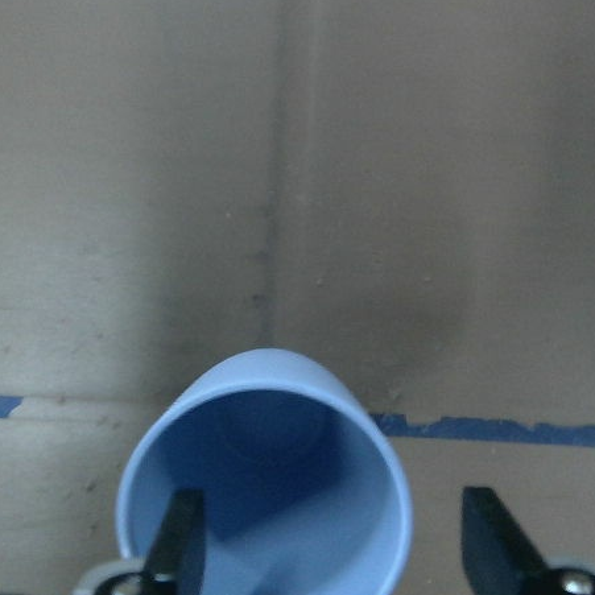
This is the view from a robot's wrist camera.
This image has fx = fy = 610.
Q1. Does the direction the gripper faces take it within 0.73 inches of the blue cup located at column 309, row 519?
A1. No.

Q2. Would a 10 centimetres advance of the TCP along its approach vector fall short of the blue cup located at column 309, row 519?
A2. No.

